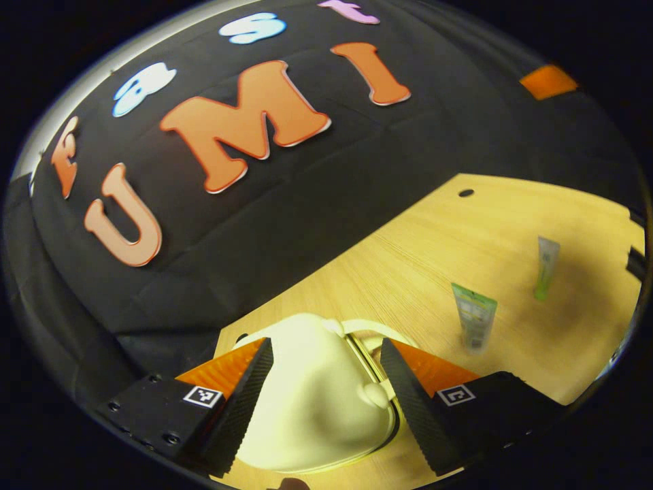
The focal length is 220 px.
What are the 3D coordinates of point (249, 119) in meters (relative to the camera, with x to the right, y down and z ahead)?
(-0.190, -0.354, 0.431)

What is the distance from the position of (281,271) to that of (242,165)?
373mm

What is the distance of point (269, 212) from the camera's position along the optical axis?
1.907 feet

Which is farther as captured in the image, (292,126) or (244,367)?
(292,126)

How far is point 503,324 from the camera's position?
23.4 centimetres

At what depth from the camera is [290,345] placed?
0.26 meters

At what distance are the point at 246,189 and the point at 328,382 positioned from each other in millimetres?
523

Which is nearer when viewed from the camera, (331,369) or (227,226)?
(331,369)

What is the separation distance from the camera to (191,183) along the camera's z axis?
46.4 centimetres

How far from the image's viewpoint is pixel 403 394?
0.260 ft

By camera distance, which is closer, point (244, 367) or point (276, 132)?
point (244, 367)

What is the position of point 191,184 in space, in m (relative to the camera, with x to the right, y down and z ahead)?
(-0.349, -0.179, 0.466)

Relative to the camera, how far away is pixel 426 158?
558 mm

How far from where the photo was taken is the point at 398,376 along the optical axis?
9.5 centimetres

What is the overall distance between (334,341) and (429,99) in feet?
2.29

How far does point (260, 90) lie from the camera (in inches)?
15.72

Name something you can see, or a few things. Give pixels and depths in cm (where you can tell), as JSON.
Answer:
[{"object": "wooden table", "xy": [434, 252]}, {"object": "cream suitcase", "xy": [312, 401]}, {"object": "slim tube", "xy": [545, 267]}, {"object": "wider tube", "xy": [474, 316], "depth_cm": 18.5}]

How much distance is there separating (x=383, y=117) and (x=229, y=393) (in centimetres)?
68.1
